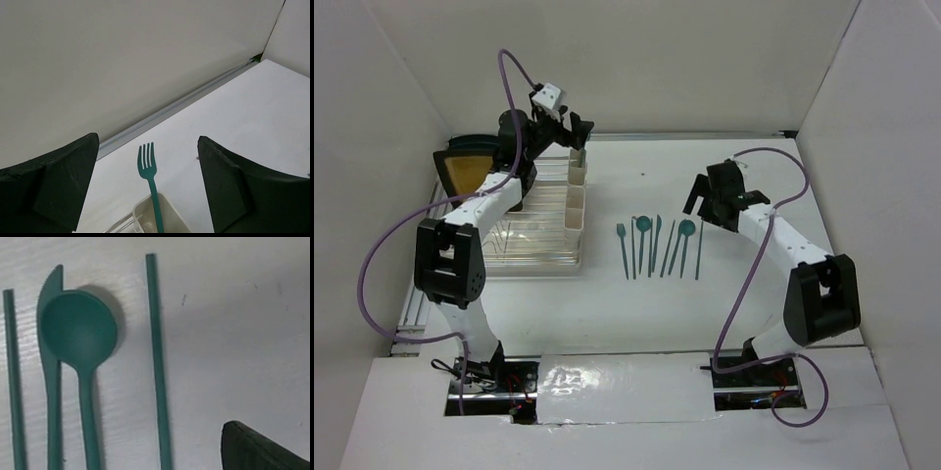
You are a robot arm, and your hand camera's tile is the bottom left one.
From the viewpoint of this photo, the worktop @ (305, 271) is 23.1 centimetres away.
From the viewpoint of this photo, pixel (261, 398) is 24.4 centimetres away.
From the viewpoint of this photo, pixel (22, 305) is 25.1 centimetres away.
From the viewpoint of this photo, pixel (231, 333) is 24.0 centimetres away.
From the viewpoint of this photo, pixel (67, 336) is 24.3 centimetres away.
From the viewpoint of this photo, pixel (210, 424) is 25.0 centimetres away.
